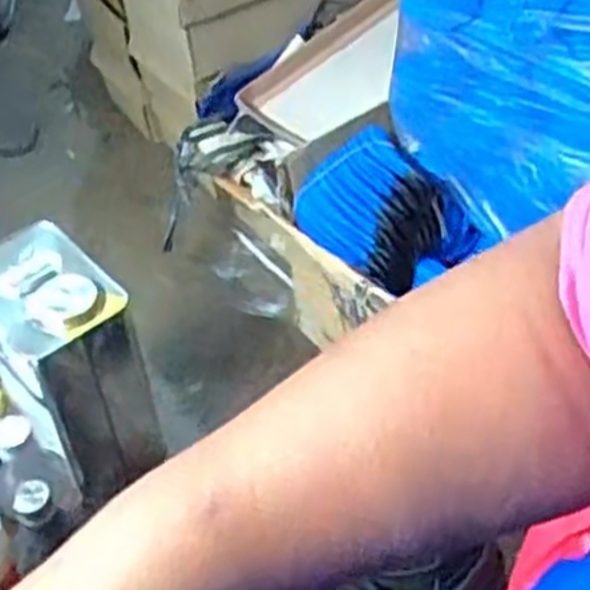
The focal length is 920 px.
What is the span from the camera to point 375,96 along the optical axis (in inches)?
40.74

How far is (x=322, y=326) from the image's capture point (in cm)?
100.9

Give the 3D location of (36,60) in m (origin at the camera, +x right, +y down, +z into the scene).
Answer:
(-0.444, -0.403, 1.558)

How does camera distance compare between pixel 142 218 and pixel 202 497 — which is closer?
pixel 202 497

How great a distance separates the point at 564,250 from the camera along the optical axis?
30.7cm

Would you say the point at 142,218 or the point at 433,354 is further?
the point at 142,218

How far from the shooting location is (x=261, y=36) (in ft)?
3.562

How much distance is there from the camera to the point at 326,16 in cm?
110.4

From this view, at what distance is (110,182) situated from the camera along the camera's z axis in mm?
1296

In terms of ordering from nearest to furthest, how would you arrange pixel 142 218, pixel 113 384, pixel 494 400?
pixel 494 400
pixel 113 384
pixel 142 218

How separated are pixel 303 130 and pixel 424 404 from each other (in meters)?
0.795

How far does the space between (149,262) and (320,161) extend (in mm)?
314

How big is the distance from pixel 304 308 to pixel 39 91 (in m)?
0.685

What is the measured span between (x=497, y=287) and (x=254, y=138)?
2.538 ft

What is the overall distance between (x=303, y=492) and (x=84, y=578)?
75mm

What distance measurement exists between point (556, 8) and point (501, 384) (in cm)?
48.0

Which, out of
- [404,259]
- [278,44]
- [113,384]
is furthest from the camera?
[278,44]

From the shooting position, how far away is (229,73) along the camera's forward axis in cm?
109.5

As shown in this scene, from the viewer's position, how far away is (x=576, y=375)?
297 millimetres

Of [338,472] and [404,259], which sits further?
[404,259]

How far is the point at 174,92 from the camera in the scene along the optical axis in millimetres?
1127

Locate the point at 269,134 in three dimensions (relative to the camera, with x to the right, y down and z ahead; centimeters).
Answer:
(-3.0, -18.4, 105.6)

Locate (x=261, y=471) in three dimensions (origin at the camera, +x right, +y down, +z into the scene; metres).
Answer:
(-0.011, 0.056, 0.297)
